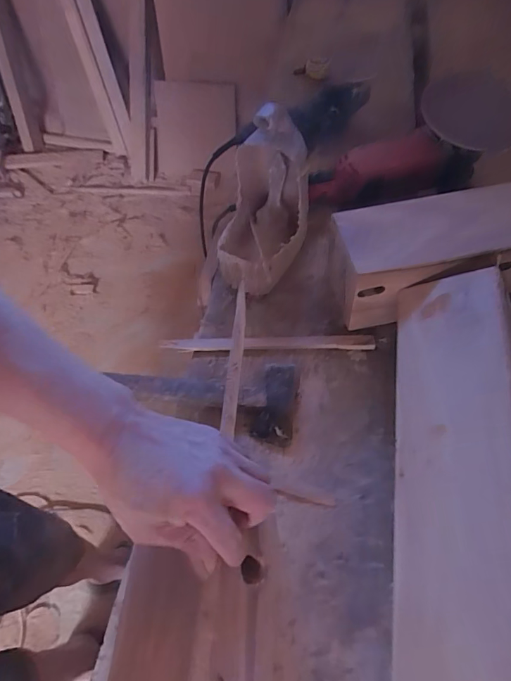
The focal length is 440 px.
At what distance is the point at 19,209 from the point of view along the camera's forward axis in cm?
209.3

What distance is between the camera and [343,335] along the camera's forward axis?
609 mm

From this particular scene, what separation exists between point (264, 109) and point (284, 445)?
411 millimetres

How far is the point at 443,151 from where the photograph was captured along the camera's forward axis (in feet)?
2.294

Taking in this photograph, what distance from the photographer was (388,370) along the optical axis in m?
0.581

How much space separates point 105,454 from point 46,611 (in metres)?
1.028

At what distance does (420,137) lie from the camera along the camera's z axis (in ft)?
2.334

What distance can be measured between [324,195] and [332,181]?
2.6 cm

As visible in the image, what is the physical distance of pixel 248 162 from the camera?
633mm

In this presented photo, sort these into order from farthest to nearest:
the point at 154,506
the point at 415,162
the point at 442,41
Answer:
the point at 442,41
the point at 415,162
the point at 154,506

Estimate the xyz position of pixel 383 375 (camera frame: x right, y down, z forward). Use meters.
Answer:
(0.170, 0.046, 0.576)

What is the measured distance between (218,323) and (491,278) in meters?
0.363

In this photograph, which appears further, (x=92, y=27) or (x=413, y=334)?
(x=92, y=27)

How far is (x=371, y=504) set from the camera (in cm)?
49.0

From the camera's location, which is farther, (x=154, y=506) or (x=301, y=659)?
(x=301, y=659)

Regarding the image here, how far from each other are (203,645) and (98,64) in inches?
100.50

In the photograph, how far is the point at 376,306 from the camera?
57.9 centimetres

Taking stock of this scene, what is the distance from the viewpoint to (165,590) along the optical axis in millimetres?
351

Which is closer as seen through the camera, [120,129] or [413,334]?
[413,334]

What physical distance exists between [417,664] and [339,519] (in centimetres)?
15.6

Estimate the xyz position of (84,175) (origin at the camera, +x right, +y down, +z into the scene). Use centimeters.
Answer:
(-84.2, -81.3, 221.2)

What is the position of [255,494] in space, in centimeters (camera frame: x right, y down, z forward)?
(0.1, 11.6, 33.3)

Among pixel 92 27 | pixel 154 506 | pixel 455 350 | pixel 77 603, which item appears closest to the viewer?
pixel 154 506
